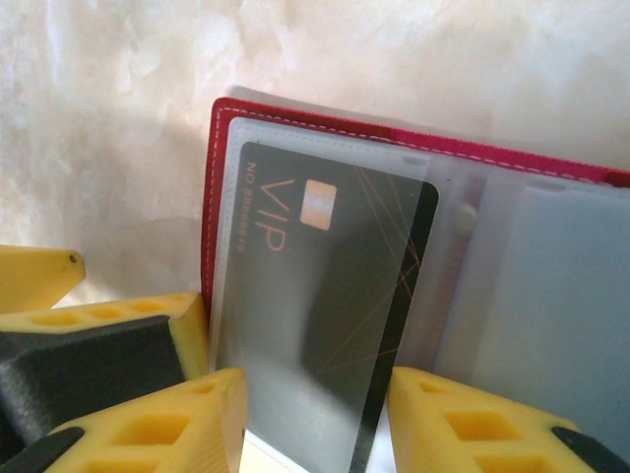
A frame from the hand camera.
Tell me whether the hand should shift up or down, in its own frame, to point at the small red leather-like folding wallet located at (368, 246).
Up.
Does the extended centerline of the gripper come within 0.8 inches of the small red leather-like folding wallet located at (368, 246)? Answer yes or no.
No.
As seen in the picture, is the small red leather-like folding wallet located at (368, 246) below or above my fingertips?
Above.
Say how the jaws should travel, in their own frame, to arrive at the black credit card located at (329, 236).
0.003 meters to the right, 0.032 meters up, 0.017 meters forward.
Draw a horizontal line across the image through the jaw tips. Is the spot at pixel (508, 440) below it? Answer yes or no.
Yes.
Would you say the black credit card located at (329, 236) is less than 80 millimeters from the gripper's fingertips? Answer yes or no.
Yes.
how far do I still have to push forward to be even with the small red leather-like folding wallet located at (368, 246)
Around 0.012 meters.
